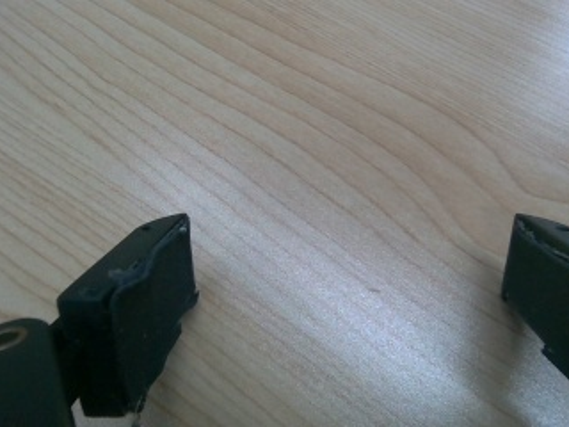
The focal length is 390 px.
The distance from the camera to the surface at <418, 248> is 10.6 centimeters.
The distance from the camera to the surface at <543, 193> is 11.1 centimeters.
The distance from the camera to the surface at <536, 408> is 8.5 centimeters.
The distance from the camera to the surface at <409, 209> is 11.2 centimeters.
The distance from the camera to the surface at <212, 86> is 14.0 centimeters.
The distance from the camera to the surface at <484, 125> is 12.5 centimeters.
